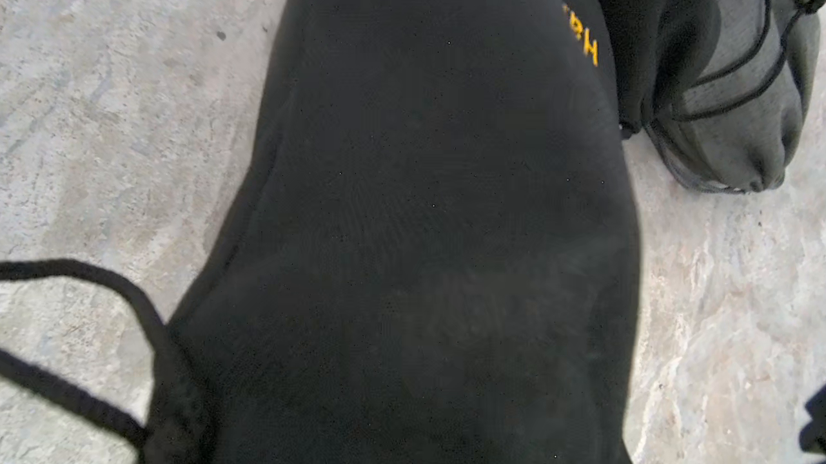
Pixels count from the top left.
move to the grey drawstring pouch in tool frame = Right 257 mm, up 53 mm, forward 251 mm.
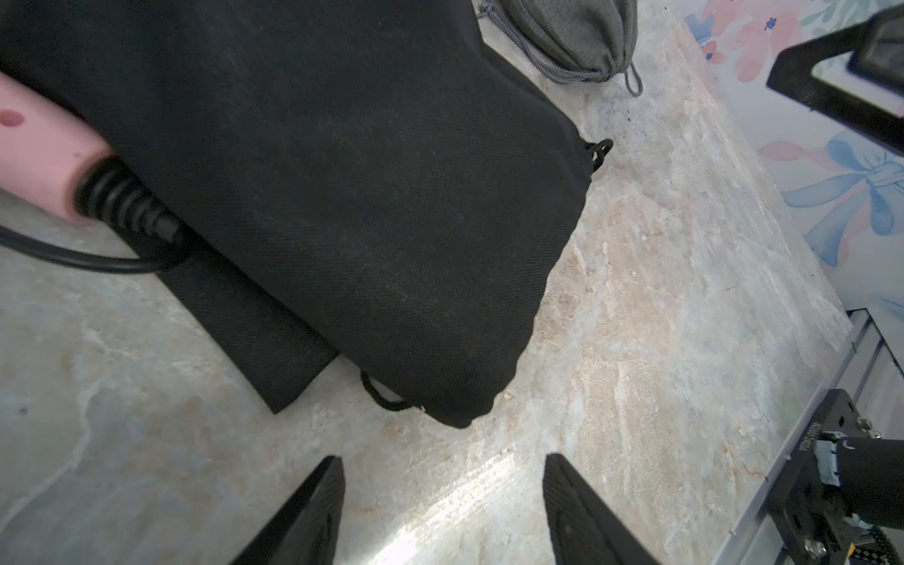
move to the bulging black pouch located at [343, 196] in tool frame = Left 37 mm, up 64 mm, forward 53 mm.
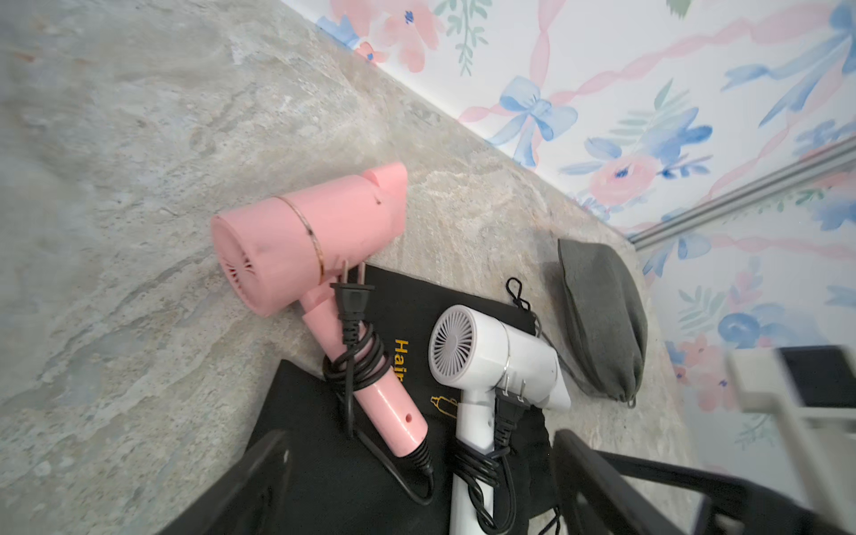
move to the pink hair dryer located at [306, 237] in tool frame = Left 73 mm, up 21 mm, forward 116 mm.
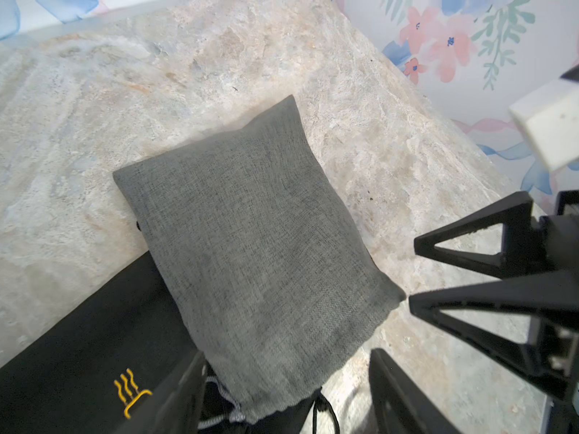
move to the yellow logo located at [136, 398] in tool frame = Left 120 mm, down 115 mm, forward 49 mm.
